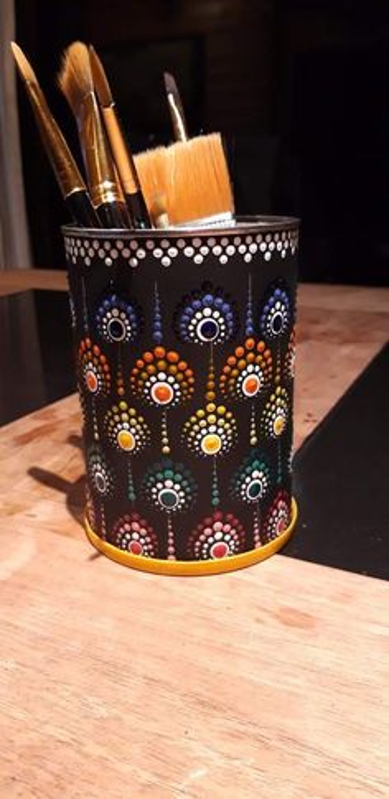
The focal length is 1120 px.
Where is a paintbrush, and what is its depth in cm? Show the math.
Position in the image: (56, 147)
Edges: (12, 42), (89, 226)
Span in pixels = √((89 − 12)² + (226 − 42)²) = 199 px
Actual span ≈ 6.5 cm
Distance from the camera = focal length × actual span / span in pixels = 1120 × 6.5 / 199 = 36.6 cm
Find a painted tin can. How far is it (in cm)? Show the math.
Position in the image: (185, 392)
Edges: (182, 231), (192, 574)
Span in pixels = √((192 − 182)² + (574 − 231)²) = 343 px
Actual span ≈ 10.9 cm
Distance from the camera = focal length × actual span / span in pixels = 1120 × 10.9 / 343 = 35.6 cm
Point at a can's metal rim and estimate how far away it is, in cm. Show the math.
Position in the image: (190, 231)
Edges: (63, 234), (299, 223)
Span in pixels = √((299 − 63)² + (234 − 223)²) = 236 px
Actual span ≈ 7.3 cm
Distance from the camera = focal length × actual span / span in pixels = 1120 × 7.3 / 236 = 34.6 cm
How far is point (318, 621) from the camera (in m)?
0.350
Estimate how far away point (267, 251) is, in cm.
34.7
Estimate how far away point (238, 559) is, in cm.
37.4
